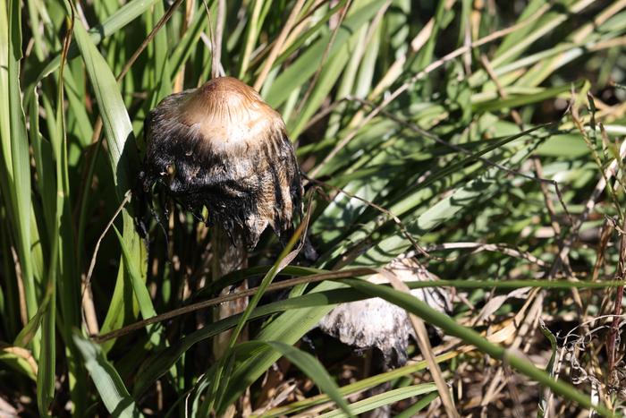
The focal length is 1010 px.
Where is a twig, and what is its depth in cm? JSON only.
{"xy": [468, 152], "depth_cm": 38.1}
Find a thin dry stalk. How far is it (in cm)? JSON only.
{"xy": [414, 81], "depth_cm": 43.0}
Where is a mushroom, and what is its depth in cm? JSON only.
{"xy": [224, 171], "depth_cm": 29.8}
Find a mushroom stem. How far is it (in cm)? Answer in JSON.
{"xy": [222, 268], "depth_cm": 34.5}
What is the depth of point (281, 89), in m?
0.397
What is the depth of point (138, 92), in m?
0.397
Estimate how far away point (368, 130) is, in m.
0.418
